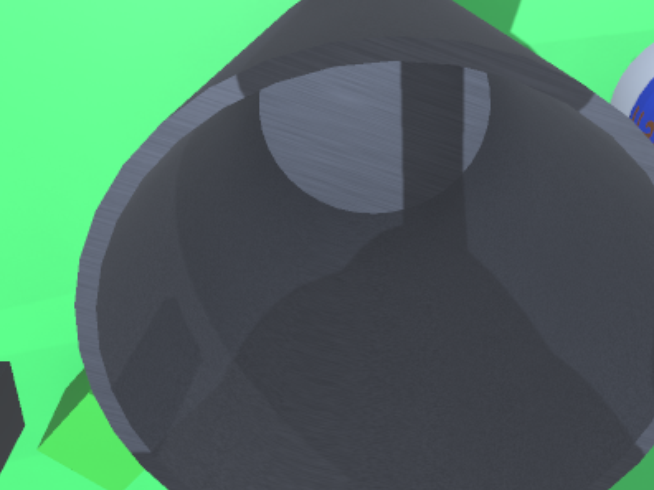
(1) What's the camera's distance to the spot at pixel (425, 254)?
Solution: 20.3 cm
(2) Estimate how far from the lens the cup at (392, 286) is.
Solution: 19.7 cm
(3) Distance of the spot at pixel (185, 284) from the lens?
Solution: 15.6 cm
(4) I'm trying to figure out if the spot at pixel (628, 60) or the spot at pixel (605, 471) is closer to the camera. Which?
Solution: the spot at pixel (605, 471)
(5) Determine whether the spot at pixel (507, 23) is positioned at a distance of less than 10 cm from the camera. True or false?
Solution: false
